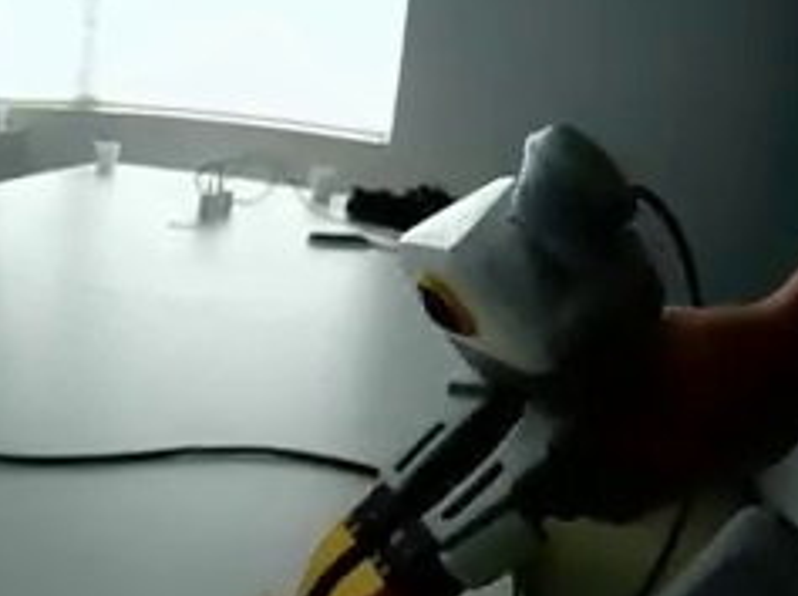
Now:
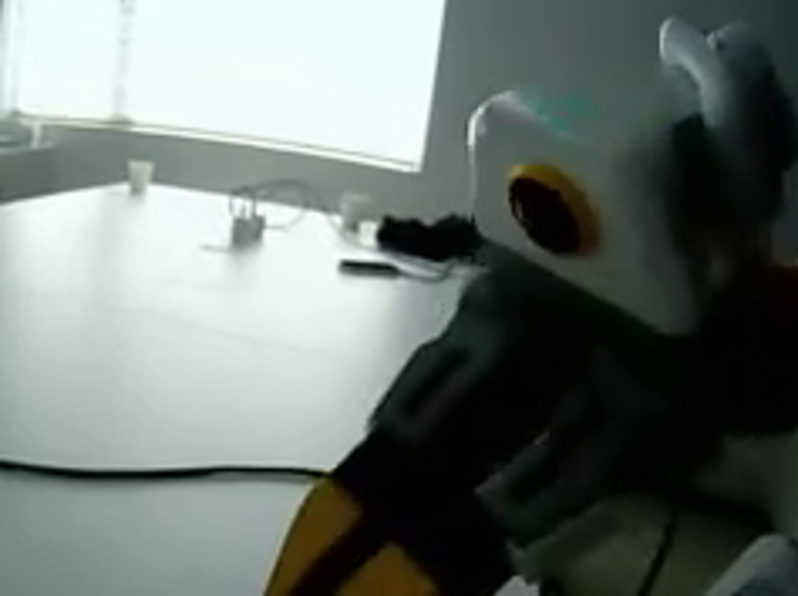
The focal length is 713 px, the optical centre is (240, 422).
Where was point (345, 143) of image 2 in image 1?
[313, 115]
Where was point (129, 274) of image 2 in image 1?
[97, 255]
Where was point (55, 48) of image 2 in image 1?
[19, 32]
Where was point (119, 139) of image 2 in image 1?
[85, 120]
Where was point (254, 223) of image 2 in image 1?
[221, 199]
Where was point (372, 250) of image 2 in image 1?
[341, 222]
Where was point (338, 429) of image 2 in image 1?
[306, 403]
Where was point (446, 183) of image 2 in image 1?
[414, 154]
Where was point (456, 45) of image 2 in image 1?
[423, 16]
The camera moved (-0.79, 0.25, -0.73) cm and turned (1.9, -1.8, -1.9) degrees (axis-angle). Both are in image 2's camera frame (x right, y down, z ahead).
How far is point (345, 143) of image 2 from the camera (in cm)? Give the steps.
Match in image 1: (313, 115)
Lens distortion: too large to triangulate
Depth ≈ 242.6 cm
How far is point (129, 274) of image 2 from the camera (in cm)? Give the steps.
Match in image 1: (97, 255)
Lens distortion: small
With the camera's turn undone = (97, 255) rotated by (-1.9, 1.8, 1.9) degrees = (126, 276)
Shift in x = 126 − 129 = -3 px, too small to triangulate
Depth ≈ 109.0 cm
